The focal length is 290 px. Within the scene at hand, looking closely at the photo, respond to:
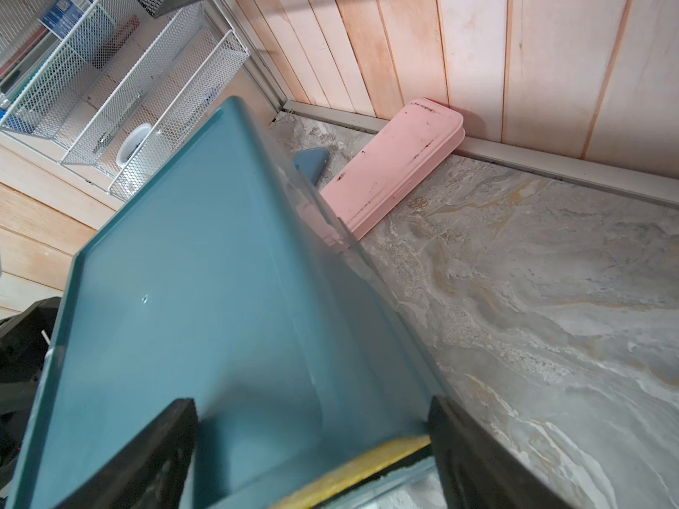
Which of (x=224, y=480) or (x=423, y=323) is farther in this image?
(x=423, y=323)

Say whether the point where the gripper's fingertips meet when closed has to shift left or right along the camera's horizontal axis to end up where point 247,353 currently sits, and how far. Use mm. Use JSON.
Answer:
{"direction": "left", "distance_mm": 24}

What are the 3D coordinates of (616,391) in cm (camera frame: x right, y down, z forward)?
(19.2, 8.9, 21.9)

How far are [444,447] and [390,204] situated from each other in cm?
30.3

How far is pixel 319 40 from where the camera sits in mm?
441

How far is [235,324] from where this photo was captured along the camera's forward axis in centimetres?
10.4

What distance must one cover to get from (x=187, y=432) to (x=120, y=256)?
14.8 cm

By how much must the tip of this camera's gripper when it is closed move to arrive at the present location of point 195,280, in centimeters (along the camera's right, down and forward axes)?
(-5.9, -3.8, 3.1)

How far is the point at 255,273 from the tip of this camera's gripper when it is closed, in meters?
0.05

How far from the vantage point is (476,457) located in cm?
6.4

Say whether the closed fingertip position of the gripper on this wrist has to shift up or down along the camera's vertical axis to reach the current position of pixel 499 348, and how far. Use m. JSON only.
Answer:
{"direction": "down", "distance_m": 0.026}

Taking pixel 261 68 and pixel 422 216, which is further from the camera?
pixel 261 68

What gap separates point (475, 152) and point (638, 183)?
0.462 ft

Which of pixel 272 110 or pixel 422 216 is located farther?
pixel 272 110

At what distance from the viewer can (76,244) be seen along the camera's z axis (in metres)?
0.51

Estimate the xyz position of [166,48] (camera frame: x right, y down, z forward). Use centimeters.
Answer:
(-28.1, -31.3, 43.3)

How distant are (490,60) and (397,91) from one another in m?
0.14

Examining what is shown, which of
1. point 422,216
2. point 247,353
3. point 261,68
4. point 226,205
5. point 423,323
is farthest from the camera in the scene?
point 261,68

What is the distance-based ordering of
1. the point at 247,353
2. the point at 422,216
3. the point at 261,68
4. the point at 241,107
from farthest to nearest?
the point at 261,68
the point at 422,216
the point at 241,107
the point at 247,353

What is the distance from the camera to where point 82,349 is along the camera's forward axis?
0.15m

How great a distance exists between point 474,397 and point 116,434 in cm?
25.4

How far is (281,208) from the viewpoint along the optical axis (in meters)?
0.12

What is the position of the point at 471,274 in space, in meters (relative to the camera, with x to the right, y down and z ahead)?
(0.129, 0.018, 0.295)

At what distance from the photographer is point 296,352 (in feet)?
0.29

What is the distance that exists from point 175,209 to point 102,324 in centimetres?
7.5

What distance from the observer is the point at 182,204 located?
0.525ft

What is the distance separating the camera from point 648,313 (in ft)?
0.75
